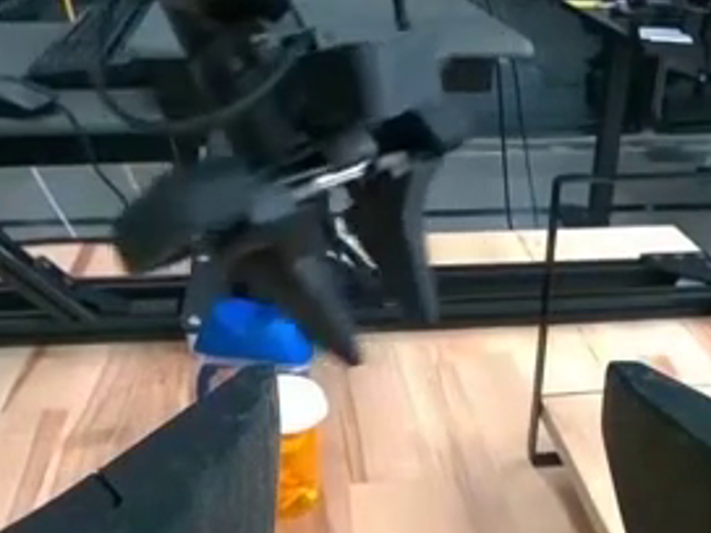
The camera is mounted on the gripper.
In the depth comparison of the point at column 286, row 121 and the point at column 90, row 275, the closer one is the point at column 286, row 121.
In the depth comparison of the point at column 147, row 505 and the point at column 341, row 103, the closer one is the point at column 147, row 505.
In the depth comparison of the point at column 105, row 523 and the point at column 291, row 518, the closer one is the point at column 105, row 523.
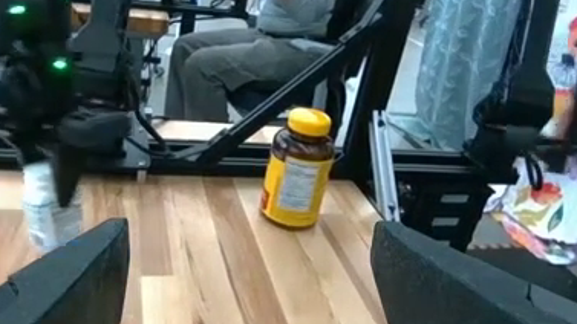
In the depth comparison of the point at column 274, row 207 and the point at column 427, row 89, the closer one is the point at column 274, row 207.
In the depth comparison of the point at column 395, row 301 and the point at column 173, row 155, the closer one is the point at column 395, row 301.
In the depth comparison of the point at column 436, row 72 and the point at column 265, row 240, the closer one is the point at column 265, row 240.
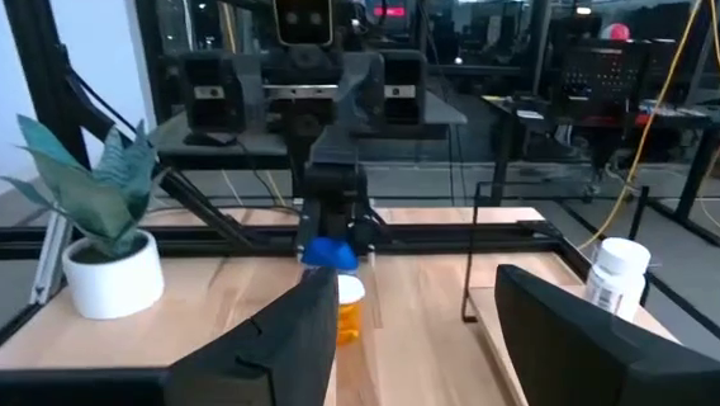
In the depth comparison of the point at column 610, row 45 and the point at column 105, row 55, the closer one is the point at column 610, row 45.
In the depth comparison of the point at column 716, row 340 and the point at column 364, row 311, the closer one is the point at column 364, row 311.
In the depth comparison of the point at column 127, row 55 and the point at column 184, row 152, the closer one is the point at column 184, row 152.
